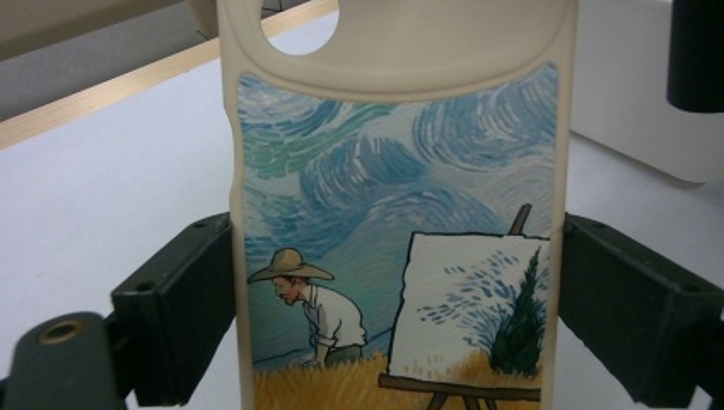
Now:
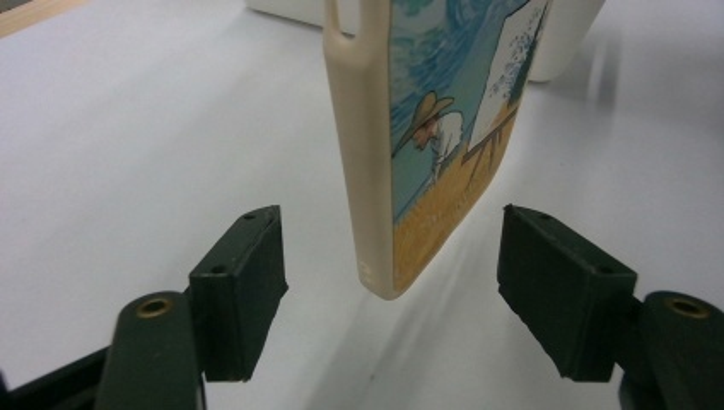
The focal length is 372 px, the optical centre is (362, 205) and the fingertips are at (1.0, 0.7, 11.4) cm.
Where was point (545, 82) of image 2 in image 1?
[692, 184]
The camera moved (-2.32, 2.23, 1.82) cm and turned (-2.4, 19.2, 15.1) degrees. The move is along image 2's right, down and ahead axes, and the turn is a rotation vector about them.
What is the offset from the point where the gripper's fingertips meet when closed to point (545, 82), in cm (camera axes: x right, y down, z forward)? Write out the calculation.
In image 1: (692, 184)
Lens distortion: small
Corrected for the turn = (692, 184) rotated by (2.4, -19.2, -15.1) degrees = (503, 118)
Shift in x = 503 - 545 = -42 px
Pixels from centre = 503 - 362 = 141 px
Depth = (focal length * move right - pixels from centre * move ahead) / shift = (372 * (-2.32) - 141 * 1.82) / (-42) = (-863.04 - 256.62) / (-42) = -1119.66 / (-42) = 26.7 cm
Right of the camera ~ 13.3 cm
Down from the camera ~ -8.9 cm
Offset = (right, down, depth) - fingertips = (13.3, -8.9, 26.7) - (1.0, 0.7, 11.4) = (12.3, -9.6, 15.3) cm
If I closed now, would that point be between the fingertips? no
